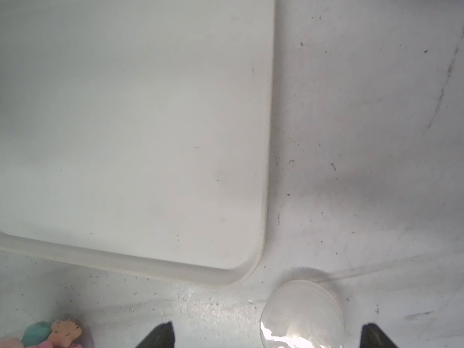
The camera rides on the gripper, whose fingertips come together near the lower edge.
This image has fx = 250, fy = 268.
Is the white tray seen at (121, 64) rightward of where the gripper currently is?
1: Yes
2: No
2
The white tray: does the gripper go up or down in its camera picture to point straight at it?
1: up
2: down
1
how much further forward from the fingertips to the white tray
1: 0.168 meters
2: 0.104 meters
1
